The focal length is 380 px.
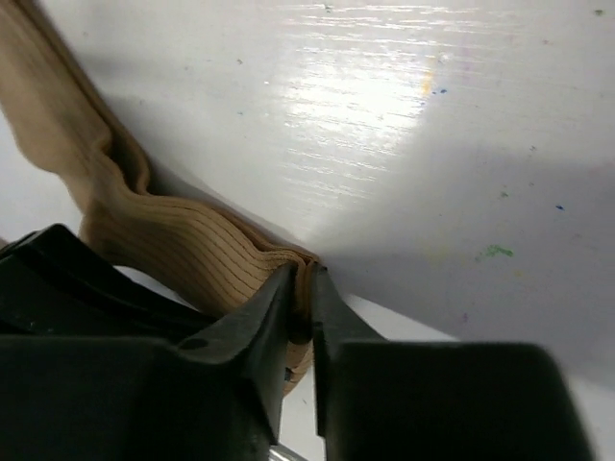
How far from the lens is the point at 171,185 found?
0.173 metres

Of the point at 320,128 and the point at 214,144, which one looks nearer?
the point at 320,128

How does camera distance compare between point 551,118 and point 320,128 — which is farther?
point 320,128

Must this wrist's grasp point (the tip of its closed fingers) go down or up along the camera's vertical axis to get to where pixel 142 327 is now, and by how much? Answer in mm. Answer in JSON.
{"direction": "down", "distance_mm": 22}

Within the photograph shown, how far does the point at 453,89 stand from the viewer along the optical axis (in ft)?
0.301

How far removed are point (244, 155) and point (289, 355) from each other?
8.0cm

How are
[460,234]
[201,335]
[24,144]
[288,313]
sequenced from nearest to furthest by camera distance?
[201,335] < [460,234] < [288,313] < [24,144]

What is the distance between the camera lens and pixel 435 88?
0.094 m

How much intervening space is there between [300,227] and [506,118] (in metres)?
0.079

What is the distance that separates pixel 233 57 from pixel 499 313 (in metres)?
0.117

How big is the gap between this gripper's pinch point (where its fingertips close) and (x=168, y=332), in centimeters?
6.1

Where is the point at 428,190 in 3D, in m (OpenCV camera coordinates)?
(0.033, -0.011, 0.109)

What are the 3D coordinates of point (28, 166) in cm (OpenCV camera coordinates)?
(-18.9, -4.1, 24.6)

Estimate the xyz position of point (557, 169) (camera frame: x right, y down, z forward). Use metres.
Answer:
(0.058, -0.014, 0.089)

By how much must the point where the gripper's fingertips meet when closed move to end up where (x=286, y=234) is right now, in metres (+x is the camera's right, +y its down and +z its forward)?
(-0.006, -0.016, 0.001)

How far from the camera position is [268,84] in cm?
11.8

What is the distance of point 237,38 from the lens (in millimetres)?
115

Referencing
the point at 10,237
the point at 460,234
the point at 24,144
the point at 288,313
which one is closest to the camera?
the point at 460,234

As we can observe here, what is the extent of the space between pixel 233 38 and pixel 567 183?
0.334 ft

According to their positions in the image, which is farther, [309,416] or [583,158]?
[309,416]

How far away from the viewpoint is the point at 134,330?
0.150 meters

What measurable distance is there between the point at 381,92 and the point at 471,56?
0.079 ft

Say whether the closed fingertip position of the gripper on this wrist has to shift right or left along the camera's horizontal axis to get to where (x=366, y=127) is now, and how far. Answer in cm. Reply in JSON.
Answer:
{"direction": "right", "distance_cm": 2.0}

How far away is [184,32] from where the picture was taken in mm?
124

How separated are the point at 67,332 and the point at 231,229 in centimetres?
7.0

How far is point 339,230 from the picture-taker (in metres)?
0.134

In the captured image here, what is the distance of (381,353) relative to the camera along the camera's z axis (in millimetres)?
33
